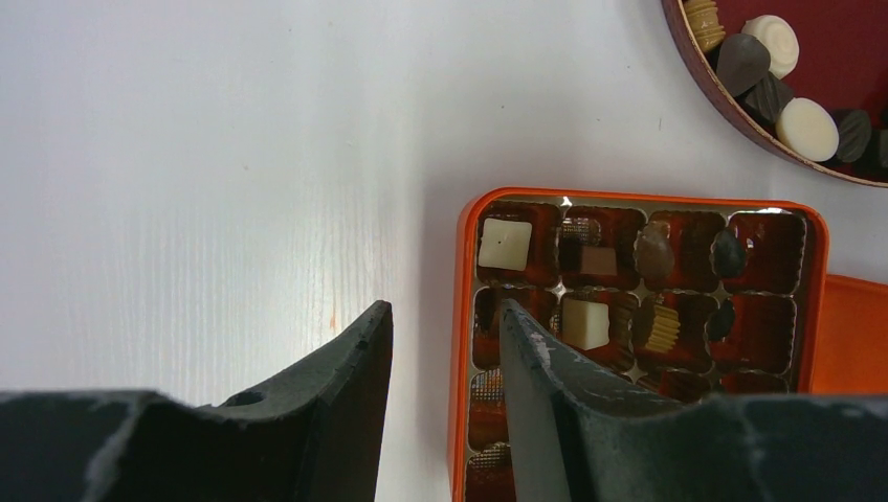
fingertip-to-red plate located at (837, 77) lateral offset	right: 9.3 inches
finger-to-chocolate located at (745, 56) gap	9.2 inches
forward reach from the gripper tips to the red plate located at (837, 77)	6.8 inches
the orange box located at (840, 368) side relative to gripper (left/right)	right
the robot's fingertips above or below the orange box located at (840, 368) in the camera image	above
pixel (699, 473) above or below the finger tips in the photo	below
